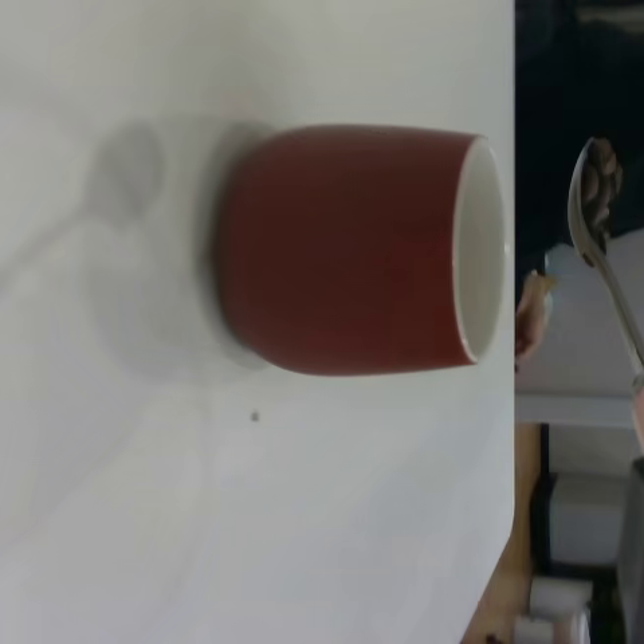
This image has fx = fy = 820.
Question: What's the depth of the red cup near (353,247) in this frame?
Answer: 0.263 m

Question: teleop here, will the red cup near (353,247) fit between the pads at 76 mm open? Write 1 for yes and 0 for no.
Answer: 0

